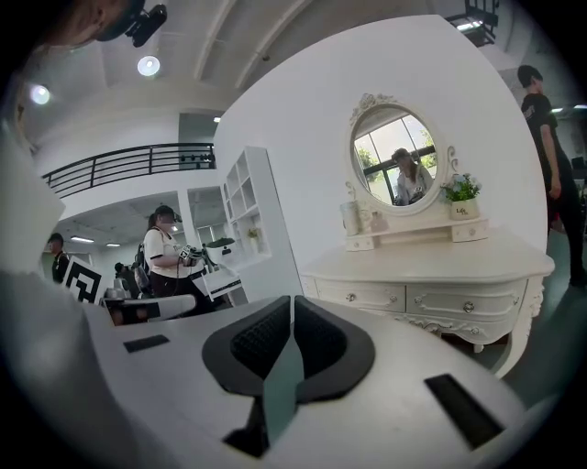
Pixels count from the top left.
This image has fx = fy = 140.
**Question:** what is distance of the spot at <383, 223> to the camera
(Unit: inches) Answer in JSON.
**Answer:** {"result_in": 25.9}

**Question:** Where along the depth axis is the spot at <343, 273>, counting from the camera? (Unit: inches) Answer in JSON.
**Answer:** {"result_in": 20.8}

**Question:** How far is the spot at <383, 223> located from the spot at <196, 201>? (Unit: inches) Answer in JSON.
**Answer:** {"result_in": 142.4}

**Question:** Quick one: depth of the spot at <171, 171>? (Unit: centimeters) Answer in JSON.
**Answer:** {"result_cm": 239.5}

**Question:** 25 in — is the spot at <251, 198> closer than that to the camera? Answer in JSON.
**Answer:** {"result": false}

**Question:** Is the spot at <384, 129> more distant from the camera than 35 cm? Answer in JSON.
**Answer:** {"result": true}

